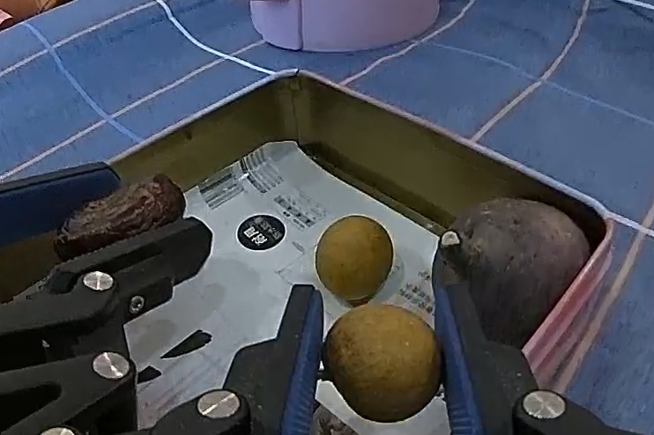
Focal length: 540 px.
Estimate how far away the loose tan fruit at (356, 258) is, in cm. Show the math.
Real size ≈ 2.6 cm
Endpoints: (321, 236), (387, 278)
Size in the image = √((387 - 321)² + (278 - 236)²) = 78 px
Distance = focal length · real size / size in the image = 540 · 2.6 / 78 = 18.0 cm
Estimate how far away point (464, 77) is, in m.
0.31
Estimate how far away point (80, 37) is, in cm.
32.7
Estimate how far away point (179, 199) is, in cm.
15.1
